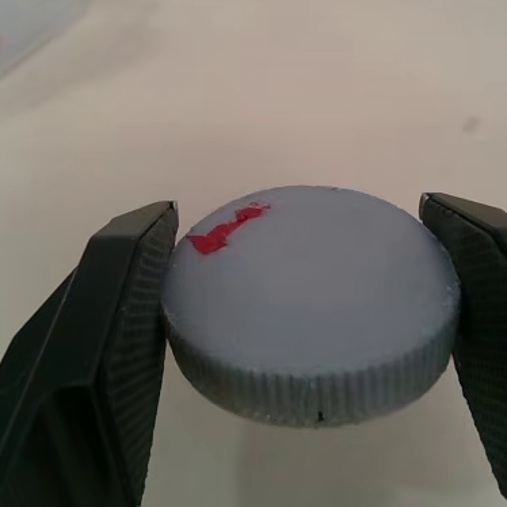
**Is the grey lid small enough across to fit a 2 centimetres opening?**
no

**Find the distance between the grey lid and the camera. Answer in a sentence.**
From the viewpoint of this photo, the grey lid is 7.8 centimetres away.

